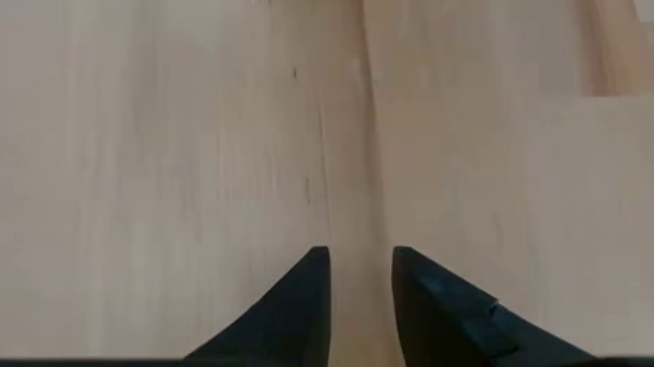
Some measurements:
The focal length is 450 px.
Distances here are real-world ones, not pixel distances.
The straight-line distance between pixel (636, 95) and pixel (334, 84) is 98 mm.
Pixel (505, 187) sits 138 mm from the camera.
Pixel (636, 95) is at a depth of 147 mm.
